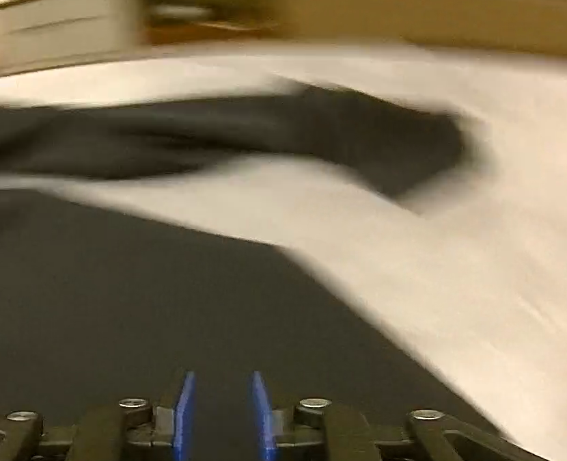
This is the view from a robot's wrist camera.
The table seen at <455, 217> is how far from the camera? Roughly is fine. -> 12 inches
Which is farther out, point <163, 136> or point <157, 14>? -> point <157, 14>
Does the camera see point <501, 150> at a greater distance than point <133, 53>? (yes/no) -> no
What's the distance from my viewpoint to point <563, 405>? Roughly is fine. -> 8 inches
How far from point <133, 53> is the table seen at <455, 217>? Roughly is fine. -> 62 inches
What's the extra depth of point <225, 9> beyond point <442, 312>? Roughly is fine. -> 58 inches
